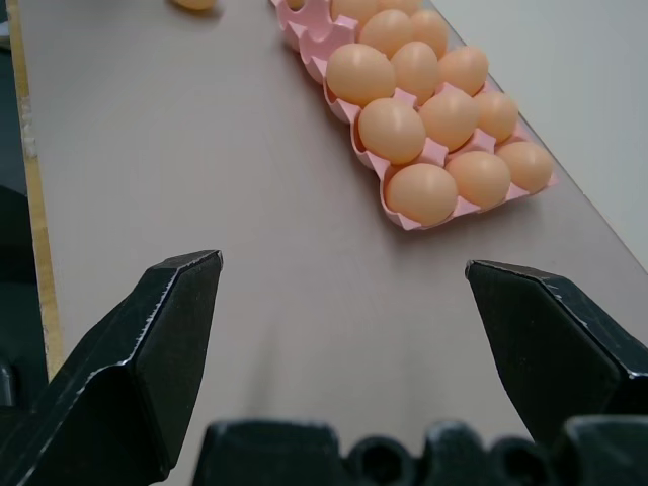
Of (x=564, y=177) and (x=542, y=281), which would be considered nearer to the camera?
(x=542, y=281)

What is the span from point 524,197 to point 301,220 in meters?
0.18

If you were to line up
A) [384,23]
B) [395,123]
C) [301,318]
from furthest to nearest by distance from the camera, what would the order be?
[384,23] > [395,123] > [301,318]

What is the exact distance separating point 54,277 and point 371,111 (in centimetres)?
20.0

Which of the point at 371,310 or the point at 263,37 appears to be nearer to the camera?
the point at 371,310

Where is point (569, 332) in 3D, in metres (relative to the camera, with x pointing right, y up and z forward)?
(0.041, -0.015, 0.065)

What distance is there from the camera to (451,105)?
27.2cm

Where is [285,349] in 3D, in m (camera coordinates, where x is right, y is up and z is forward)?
(-0.017, -0.053, 0.199)

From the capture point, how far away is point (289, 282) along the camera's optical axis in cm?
22.0

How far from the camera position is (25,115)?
0.24 meters

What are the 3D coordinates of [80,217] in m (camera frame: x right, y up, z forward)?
(-0.129, 0.014, 0.215)

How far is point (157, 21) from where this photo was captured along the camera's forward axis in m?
0.31

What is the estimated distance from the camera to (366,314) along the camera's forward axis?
0.22 m

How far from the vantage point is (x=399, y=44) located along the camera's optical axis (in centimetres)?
30.5

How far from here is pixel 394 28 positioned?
30.4 cm

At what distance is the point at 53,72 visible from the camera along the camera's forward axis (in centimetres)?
26.4

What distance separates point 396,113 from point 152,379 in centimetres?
22.7

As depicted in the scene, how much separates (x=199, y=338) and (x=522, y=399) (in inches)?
2.62

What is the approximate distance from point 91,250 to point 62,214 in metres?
0.03

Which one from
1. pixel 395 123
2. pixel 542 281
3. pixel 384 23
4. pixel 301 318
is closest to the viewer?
pixel 542 281

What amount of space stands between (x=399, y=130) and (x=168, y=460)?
0.726 feet

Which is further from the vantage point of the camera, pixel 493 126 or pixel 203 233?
pixel 493 126

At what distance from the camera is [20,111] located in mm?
240
